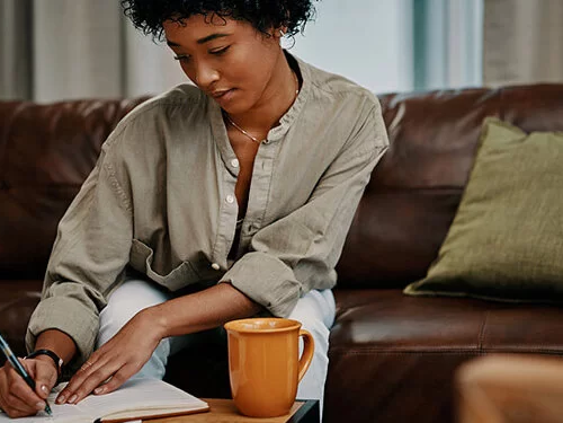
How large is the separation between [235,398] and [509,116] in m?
1.31

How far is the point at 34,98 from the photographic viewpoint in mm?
3258

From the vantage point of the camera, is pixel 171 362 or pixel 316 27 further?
pixel 316 27

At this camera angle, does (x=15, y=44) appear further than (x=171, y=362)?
Yes

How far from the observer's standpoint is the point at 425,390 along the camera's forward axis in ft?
5.03

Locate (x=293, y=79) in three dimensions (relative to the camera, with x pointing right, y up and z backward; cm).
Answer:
(2, 25, -166)

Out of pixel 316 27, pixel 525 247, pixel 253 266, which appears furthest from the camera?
pixel 316 27

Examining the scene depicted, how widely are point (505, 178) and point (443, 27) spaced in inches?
40.6

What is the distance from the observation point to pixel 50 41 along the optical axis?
10.5 ft

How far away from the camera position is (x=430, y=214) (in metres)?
2.11

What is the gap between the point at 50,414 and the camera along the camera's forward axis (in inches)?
42.4

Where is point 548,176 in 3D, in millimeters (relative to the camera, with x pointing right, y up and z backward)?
(585, 76, -1911)

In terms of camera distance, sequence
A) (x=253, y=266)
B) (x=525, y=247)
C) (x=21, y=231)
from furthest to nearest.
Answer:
(x=21, y=231)
(x=525, y=247)
(x=253, y=266)

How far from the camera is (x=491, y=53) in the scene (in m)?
2.72

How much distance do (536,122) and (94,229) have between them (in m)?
1.14

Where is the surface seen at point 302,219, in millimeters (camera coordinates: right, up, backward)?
(36, -14, -1507)

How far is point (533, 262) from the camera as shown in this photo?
1.81m

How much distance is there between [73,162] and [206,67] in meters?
1.05

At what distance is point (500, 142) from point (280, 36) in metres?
0.74

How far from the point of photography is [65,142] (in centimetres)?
235

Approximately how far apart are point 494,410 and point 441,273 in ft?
5.36

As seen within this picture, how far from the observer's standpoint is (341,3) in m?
2.94
